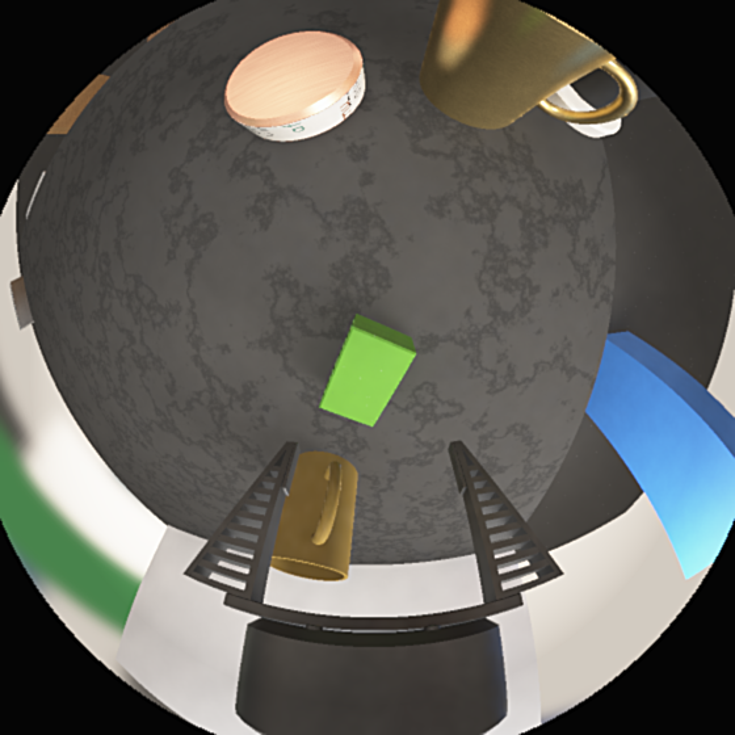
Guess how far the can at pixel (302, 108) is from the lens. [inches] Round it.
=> Approx. 3 in
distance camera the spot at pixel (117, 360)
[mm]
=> Approx. 199 mm
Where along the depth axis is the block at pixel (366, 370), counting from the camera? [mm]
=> Approx. 156 mm
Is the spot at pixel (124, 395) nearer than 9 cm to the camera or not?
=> No
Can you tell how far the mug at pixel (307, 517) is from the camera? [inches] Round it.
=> Approx. 7 in
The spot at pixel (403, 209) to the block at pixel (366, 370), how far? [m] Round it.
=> Approx. 0.11 m
